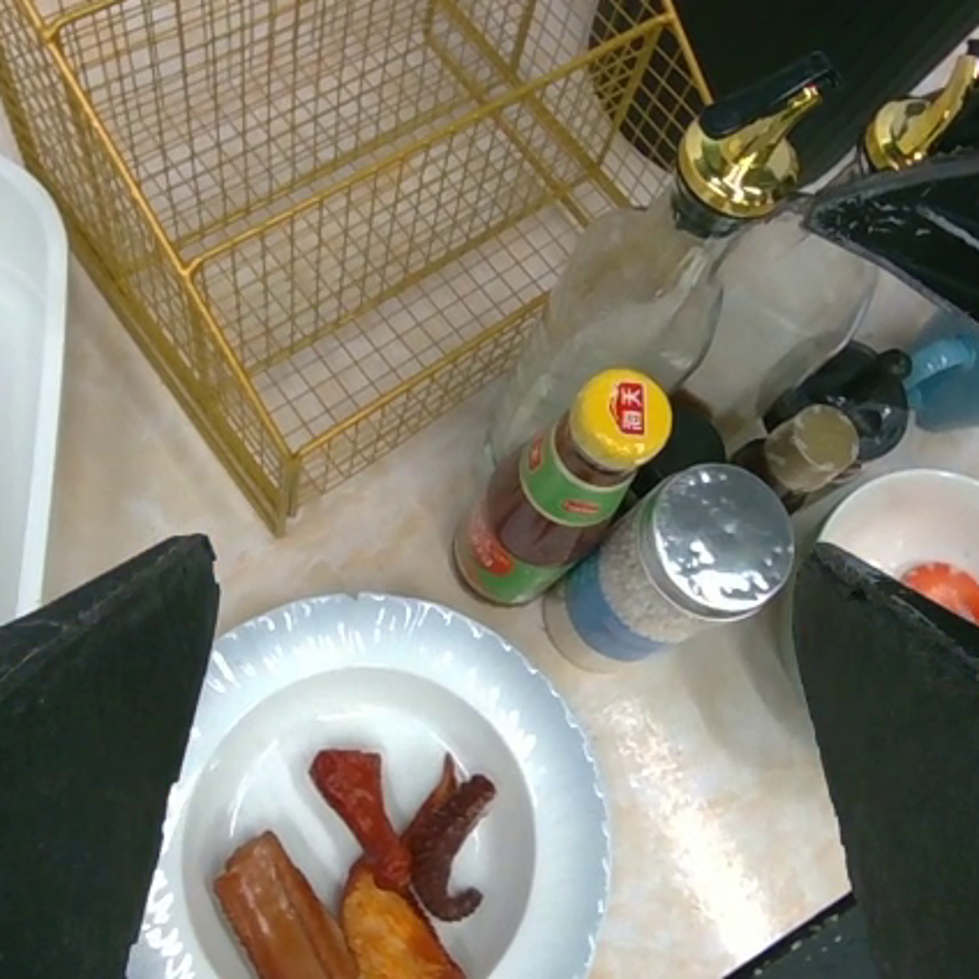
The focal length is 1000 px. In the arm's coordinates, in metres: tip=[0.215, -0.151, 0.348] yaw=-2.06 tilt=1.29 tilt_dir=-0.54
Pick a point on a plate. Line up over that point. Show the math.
Plate: pixel (365, 670)
Going straight down, the gripper lands at: (351, 771)
Gap right in the picture ≈ 0.004 m
Gap up in the picture ≈ 0.043 m
Picture right, in the arm's axes = (cos(yaw), sin(yaw)) = (cos(-2.06), sin(-2.06)) = (-0.470, -0.883)
Picture up, in the arm's axes = (-sin(yaw), cos(yaw)) = (0.883, -0.470)
Move = gap right × picture right + gap up × picture up = 0.004 × (-0.470, -0.883) + 0.043 × (0.883, -0.470) = (0.036, -0.024) m
Target = tip + move = (0.215, -0.151) + (0.036, -0.024) = (0.251, -0.175) m
Length of the move = √(0.036² + (-0.024)²) = 0.043 m
Lined up before moving (within 0.02 m)? 0.043 ≥ 0.02, so no
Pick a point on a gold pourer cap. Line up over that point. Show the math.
Gold pourer cap: pixel (740, 160)
Going straight down, the gripper lands at: (351, 771)
Gap right in the picture ≈ 0.085 m
Gap up in the picture ≈ 0.145 m
Picture right, in the arm's axes = (cos(yaw), sin(yaw)) = (cos(-2.06), sin(-2.06)) = (-0.470, -0.883)
Picture up, in the arm's axes = (-sin(yaw), cos(yaw)) = (0.883, -0.470)
Move = gap right × picture right + gap up × picture up = 0.085 × (-0.470, -0.883) + 0.145 × (0.883, -0.470) = (0.088, -0.143) m
Target = tip + move = (0.215, -0.151) + (0.088, -0.143) = (0.303, -0.294) m
Length of the move = √(0.088² + (-0.143)²) = 0.168 m
Lined up before moving (within 0.02 m)? 0.168 ≥ 0.02, so no
